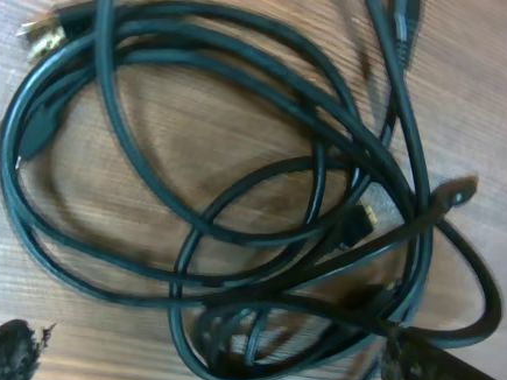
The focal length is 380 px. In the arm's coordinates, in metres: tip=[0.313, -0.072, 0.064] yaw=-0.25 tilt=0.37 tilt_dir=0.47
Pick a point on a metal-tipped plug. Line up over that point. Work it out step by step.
Metal-tipped plug: at (41, 33)
Where the gripper would land: (162, 248)
Error right in the picture ≈ -0.044 m
Error up in the picture ≈ 0.087 m
Picture right, in the arm's axes = (cos(yaw), sin(yaw)) = (cos(-0.25), sin(-0.25)) = (0.969, -0.247)
Picture up, in the arm's axes = (-sin(yaw), cos(yaw)) = (0.247, 0.969)
Move = error right · picture right + error up · picture up = -0.044 · (0.969, -0.247) + 0.087 · (0.247, 0.969) = (-0.021, 0.095) m
Goal = tip + move = (0.313, -0.072) + (-0.021, 0.095) = (0.292, 0.023) m
Distance to move = √((-0.021)² + 0.095²) = 0.097 m
Lined up before the move (within 0.02 m)? 0.097 ≥ 0.02, so no
